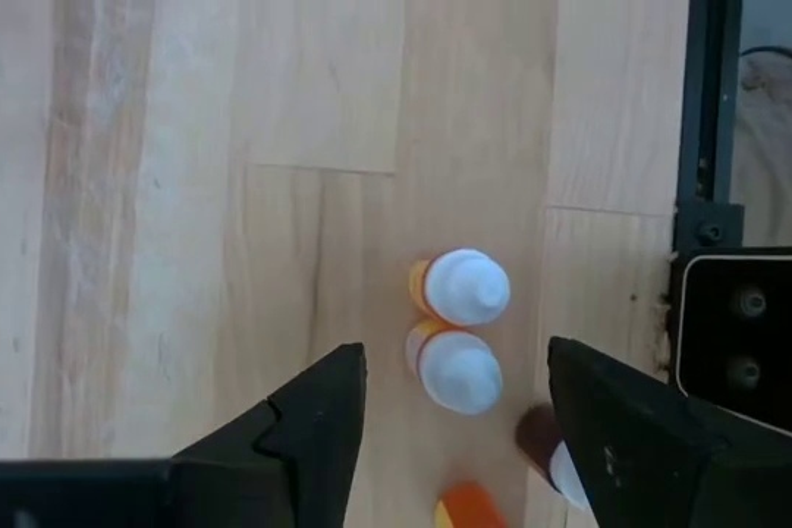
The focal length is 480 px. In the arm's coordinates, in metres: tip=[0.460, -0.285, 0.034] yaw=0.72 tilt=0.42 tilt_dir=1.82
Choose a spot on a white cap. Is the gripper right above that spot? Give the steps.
White cap: at (459, 368)
Spot straight below the gripper: (453, 351)
Error right in the image ~ -0.001 m
Error up in the image ~ -0.003 m
Image right, in the arm's axes = (cos(yaw), sin(yaw)) = (cos(0.72), sin(0.72)) = (0.752, 0.659)
Image up, in the arm's axes = (-sin(yaw), cos(yaw)) = (-0.659, 0.752)
Move = error right * image right + error up * image up = -0.001 * (0.752, 0.659) + (-0.003) * (-0.659, 0.752) = (0.001, -0.003) m
Goal = tip + move = (0.460, -0.285) + (0.001, -0.003) = (0.461, -0.288) m
Length of the move = sqrt(0.001**2 + (-0.003)**2) = 0.003 m
Lined up (within 0.02 m)? 0.003 < 0.02, so yes
